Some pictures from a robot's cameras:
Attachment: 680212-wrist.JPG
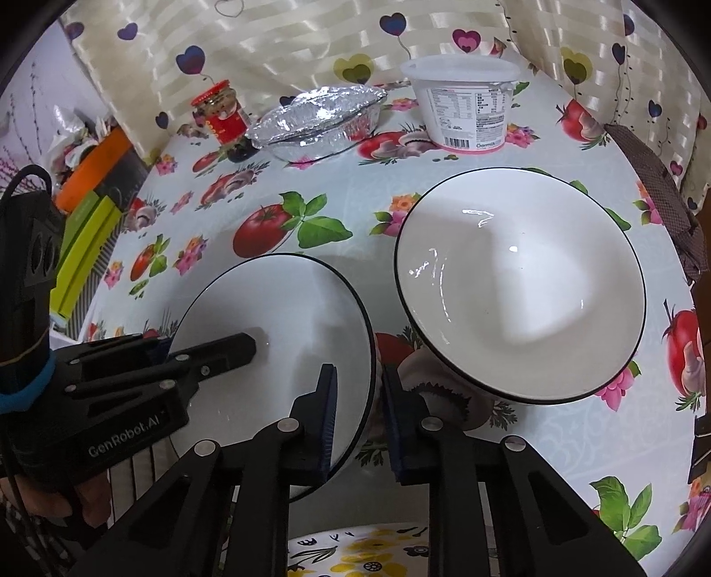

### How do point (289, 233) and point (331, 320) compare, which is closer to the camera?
Point (331, 320)

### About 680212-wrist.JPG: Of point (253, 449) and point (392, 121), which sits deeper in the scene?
Point (392, 121)

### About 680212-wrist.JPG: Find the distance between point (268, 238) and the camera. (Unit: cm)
About 23.9 centimeters

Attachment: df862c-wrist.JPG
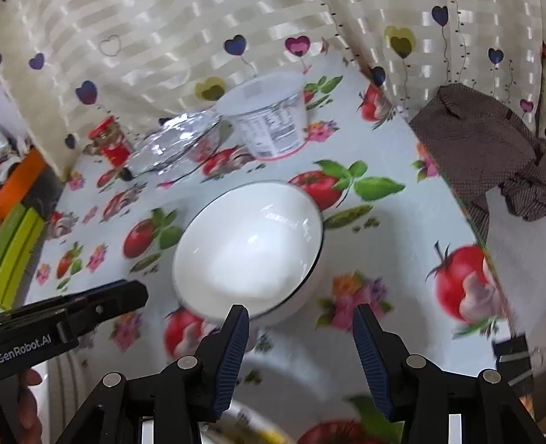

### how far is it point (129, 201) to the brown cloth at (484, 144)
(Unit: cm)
About 67.5 centimeters

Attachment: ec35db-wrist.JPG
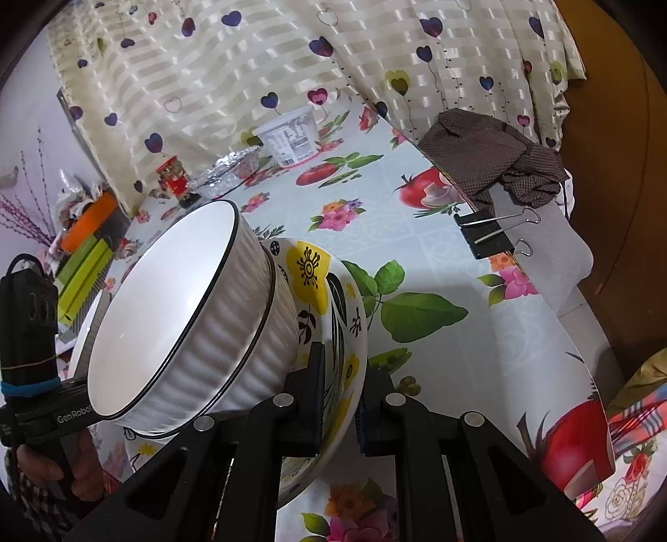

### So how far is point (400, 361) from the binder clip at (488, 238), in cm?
About 11.0 centimeters

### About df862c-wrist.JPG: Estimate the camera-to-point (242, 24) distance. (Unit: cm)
About 40.8 centimeters

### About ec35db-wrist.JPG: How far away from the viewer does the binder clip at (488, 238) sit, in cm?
About 15.9 centimeters

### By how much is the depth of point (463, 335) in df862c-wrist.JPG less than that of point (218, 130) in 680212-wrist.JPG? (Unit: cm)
16.8 centimeters

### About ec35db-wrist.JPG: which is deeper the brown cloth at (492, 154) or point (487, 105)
Point (487, 105)

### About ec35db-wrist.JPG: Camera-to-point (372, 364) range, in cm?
About 13.7 centimeters

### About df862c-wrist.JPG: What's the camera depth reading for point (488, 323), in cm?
About 13.5 centimeters

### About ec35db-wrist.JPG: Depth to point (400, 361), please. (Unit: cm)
About 13.1 centimeters

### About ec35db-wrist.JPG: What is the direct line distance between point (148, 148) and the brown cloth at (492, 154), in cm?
About 90.2 centimeters

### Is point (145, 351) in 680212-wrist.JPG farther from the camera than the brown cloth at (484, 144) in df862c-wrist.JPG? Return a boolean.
False

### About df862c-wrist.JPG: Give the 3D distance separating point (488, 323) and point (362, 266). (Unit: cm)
About 11.5 centimeters

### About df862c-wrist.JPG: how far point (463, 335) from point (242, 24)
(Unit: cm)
About 57.2 centimeters

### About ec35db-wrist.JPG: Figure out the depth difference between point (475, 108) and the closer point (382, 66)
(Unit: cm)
About 7.5 centimeters

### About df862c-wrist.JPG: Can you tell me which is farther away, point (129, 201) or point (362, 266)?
Point (129, 201)

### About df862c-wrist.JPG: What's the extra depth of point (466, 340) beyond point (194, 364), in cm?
About 6.4 centimeters

